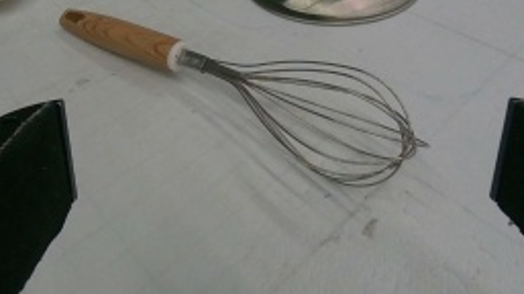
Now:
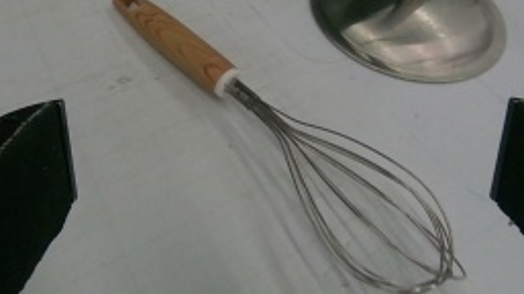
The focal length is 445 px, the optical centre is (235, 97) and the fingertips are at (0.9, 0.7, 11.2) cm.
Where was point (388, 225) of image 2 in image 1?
[354, 138]
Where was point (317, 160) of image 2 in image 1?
[278, 101]
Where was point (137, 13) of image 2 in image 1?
[84, 23]
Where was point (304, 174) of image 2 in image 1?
[268, 114]
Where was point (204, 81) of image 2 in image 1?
[157, 61]
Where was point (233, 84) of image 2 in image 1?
[183, 55]
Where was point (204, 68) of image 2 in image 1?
[154, 47]
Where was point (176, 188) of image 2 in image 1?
[149, 155]
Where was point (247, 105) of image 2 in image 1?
[200, 67]
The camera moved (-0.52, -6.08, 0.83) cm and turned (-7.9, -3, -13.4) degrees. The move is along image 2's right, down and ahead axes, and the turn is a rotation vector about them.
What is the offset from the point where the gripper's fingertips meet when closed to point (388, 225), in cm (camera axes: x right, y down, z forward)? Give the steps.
Match in image 1: (354, 138)
Lens distortion: small
Corrected for the turn = (354, 138) rotated by (7.9, 3, 13.4) degrees = (372, 107)
Disparity in y = 107 - 225 = -118 px
Pixels from centre = 107 - 97 = 10 px
Depth = (focal length · move down - pixels from centre · move ahead) / disparity = (445 · (-6.08) - 10 · 0.83) / (-118) = (-2705.6 - 8.3) / (-118) = -2713.9 / (-118) = 23.0 cm
Right of the camera = (x - centre x) · depth / focal length = (388 - 235) · 23.0 / 445 = 7.9 cm
Down from the camera = (y - centre y) · depth / focal length = (225 - 97) · 23.0 / 445 = 6.6 cm
Offset = (right, down, depth) - fingertips = (7.9, 6.6, 23.0) - (0.9, 0.7, 11.2) = (7.0, 5.9, 11.8) cm
Between the fingers? no
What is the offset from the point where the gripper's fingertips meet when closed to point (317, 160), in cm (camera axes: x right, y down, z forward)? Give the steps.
Match in image 1: (278, 101)
Lens distortion: small
Corrected for the turn = (278, 101) rotated by (7.9, 3, 13.4) degrees = (307, 52)
Disparity in y = 52 - 160 = -108 px
Pixels from centre = 52 - 97 = -45 px
Depth = (focal length · move down - pixels from centre · move ahead) / disparity = (445 · (-6.08) - (-45) · 0.83) / (-108) = (-2705.6 - (-37.35)) / (-108) = -2668.25 / (-108) = 24.7 cm
Right of the camera = (x - centre x) · depth / focal length = (317 - 235) · 24.7 / 445 = 4.6 cm
Down from the camera = (y - centre y) · depth / focal length = (160 - 97) · 24.7 / 445 = 3.5 cm
Offset = (right, down, depth) - fingertips = (4.6, 3.5, 24.7) - (0.9, 0.7, 11.2) = (3.7, 2.8, 13.5) cm
Between the fingers? no
